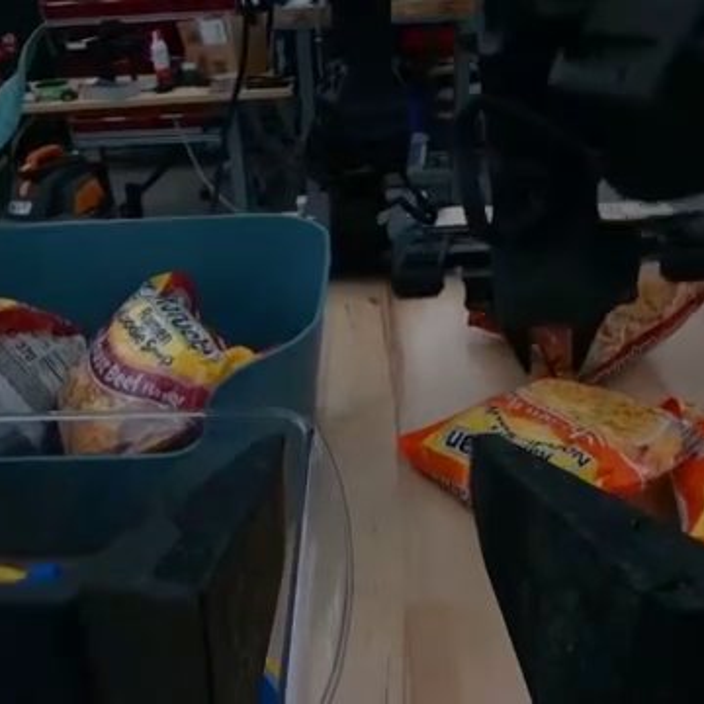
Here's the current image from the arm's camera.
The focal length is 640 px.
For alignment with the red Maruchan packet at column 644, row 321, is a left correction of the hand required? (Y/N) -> N.
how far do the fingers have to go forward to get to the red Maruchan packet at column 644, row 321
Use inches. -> 12.2 inches.
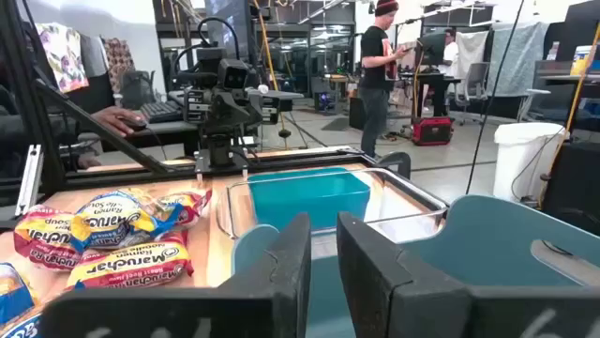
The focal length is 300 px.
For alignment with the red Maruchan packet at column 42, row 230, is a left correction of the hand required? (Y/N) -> Y.
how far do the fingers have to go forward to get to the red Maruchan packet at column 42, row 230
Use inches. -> 8.9 inches.
